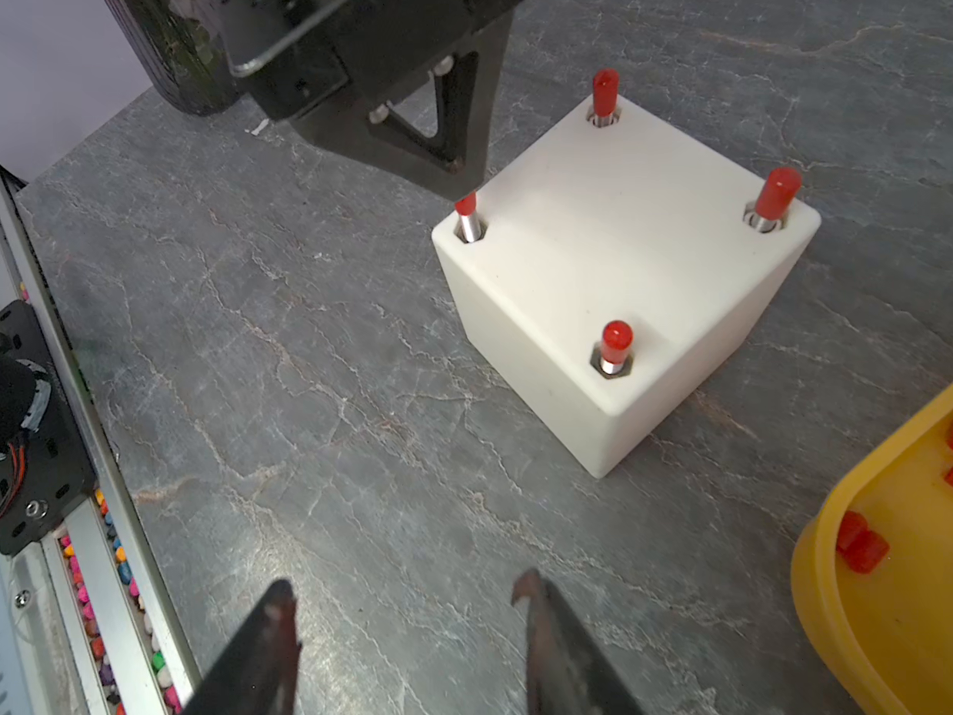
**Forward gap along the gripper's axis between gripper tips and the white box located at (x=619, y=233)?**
139 mm.

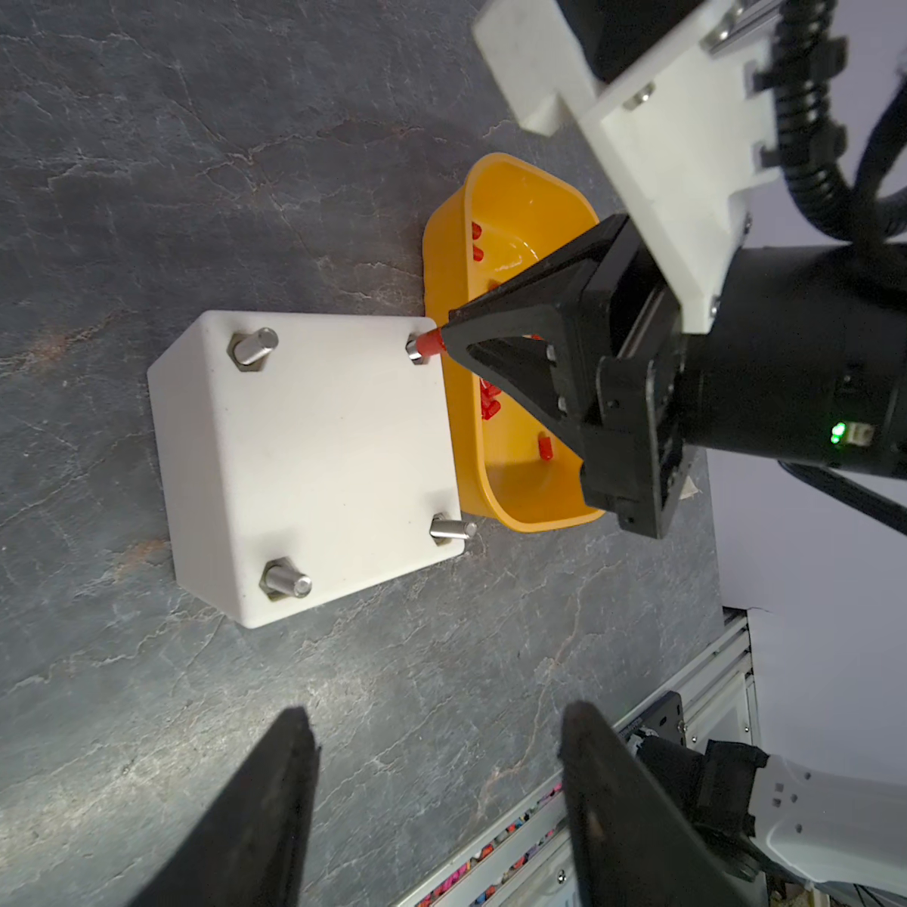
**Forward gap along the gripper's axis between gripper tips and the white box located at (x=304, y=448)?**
112 mm.

